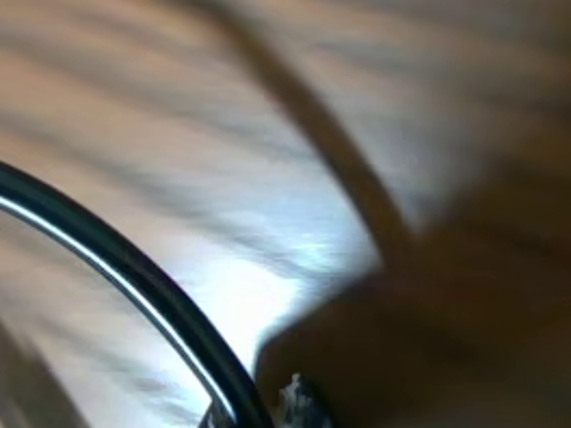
Does the gap between the lens and pixel (498, 426) exceed 0.1 meters?
(A) Yes
(B) No
(B) No
Along the viewing direction, how far away is pixel (368, 418)?
(A) 0.041 meters
(B) 0.027 meters
(C) 0.062 meters
(D) 0.093 meters
(D) 0.093 meters
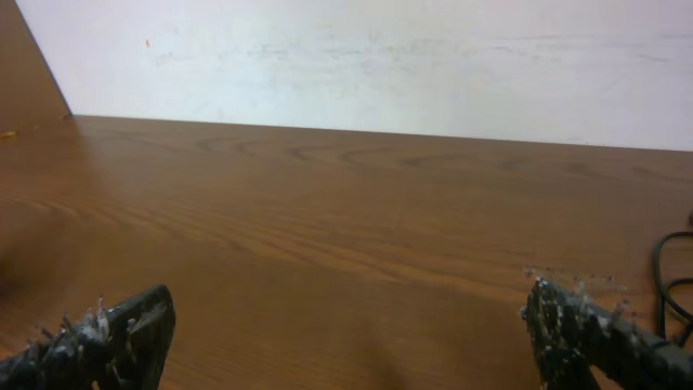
Does the gap between the lens and pixel (655, 295) exceed 0.5 meters?
(A) No
(B) Yes
(A) No
Along the viewing direction, how far away is pixel (611, 275)?
(A) 0.196 meters
(B) 0.307 meters
(B) 0.307 meters
